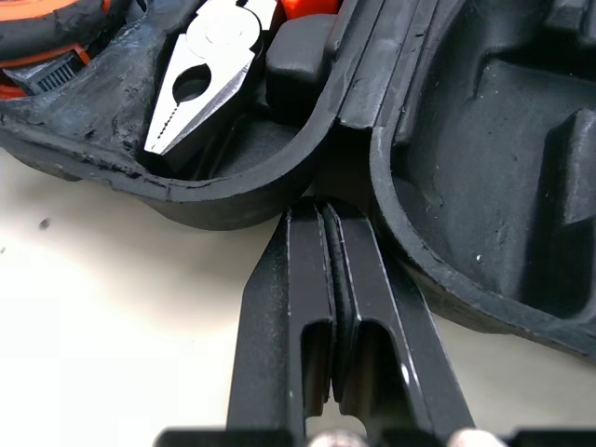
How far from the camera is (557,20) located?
0.096 m

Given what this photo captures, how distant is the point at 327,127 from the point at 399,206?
2.3 cm

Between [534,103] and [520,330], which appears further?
[534,103]

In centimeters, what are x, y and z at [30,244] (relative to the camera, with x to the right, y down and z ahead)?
(-7.6, 0.6, 10.3)

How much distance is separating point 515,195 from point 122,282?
0.344 ft

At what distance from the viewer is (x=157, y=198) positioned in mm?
73

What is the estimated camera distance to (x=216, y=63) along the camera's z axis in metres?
0.088

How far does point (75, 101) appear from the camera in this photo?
0.086 meters

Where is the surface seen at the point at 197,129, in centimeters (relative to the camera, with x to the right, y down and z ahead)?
(-2.3, -2.1, 8.3)

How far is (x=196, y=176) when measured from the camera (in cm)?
9.2

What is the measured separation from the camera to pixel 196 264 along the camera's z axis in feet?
0.321

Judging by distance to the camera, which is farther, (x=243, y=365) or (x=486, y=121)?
(x=486, y=121)

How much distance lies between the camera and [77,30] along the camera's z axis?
0.091m

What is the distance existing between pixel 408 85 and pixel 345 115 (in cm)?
1.6

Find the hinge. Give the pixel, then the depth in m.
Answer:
(326, 209), 0.079 m

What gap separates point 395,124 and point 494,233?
0.040 metres

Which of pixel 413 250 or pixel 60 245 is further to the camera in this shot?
pixel 60 245

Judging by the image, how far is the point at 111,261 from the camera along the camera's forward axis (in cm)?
9.9
